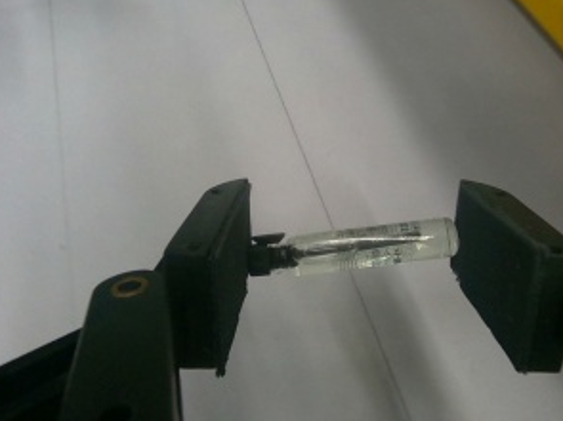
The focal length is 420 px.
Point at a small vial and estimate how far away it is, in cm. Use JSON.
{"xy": [388, 244], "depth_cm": 8.6}
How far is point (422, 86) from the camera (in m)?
0.179
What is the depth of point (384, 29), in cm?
19.5
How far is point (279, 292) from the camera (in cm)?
14.1
